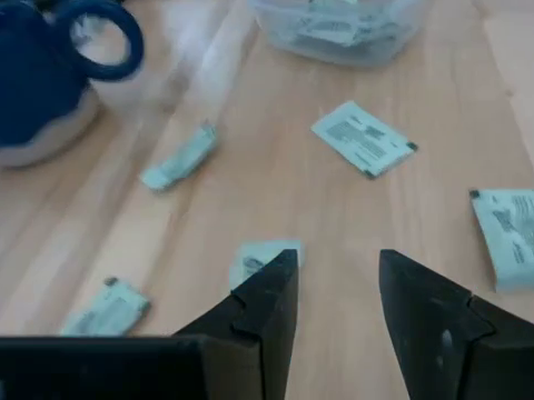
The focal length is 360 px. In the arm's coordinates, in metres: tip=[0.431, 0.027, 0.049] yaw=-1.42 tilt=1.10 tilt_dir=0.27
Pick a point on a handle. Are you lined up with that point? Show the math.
Handle: at (120, 16)
Where the gripper would land if it went straight down: (357, 331)
Offset right in the picture: about -0.151 m
Offset up in the picture: about 0.230 m
Picture right, in the arm's axes = (cos(yaw), sin(yaw)) = (cos(-1.42), sin(-1.42)) = (0.150, -0.989)
Picture up, in the arm's axes = (-sin(yaw), cos(yaw)) = (0.989, 0.150)
Move = offset right * picture right + offset up * picture up = -0.151 * (0.150, -0.989) + 0.230 * (0.989, 0.150) = (0.205, 0.184) m
Target = tip + move = (0.431, 0.027) + (0.205, 0.184) = (0.636, 0.211) m
Length of the move = sqrt(0.205^2 + 0.184^2) = 0.275 m
Lined up (within 0.02 m)? 0.275 >= 0.02, so no
